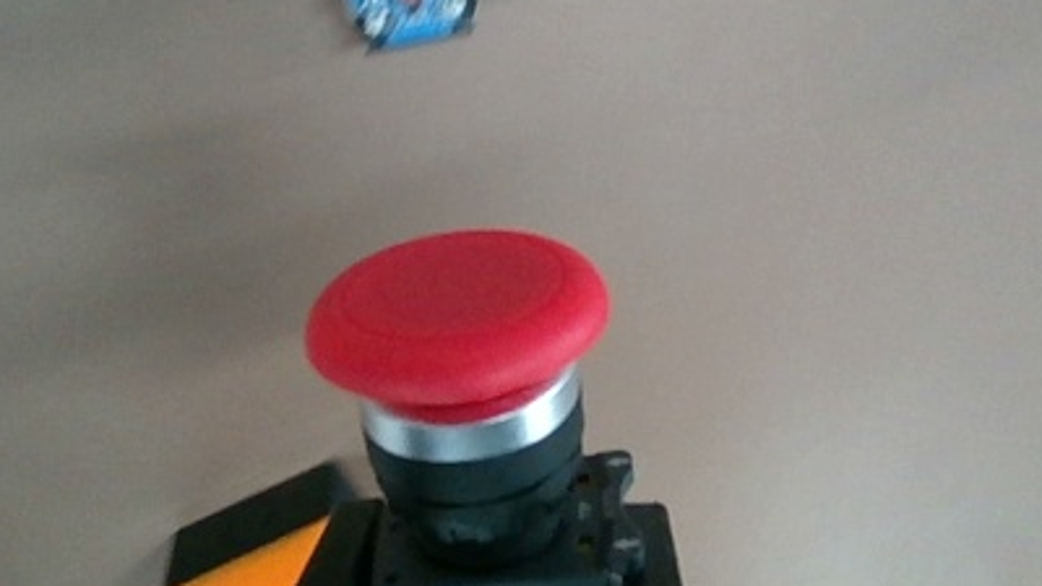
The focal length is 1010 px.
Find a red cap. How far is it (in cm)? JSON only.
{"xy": [451, 326], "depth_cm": 12.6}
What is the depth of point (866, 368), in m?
0.416
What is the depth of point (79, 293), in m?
0.337
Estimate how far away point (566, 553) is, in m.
0.136
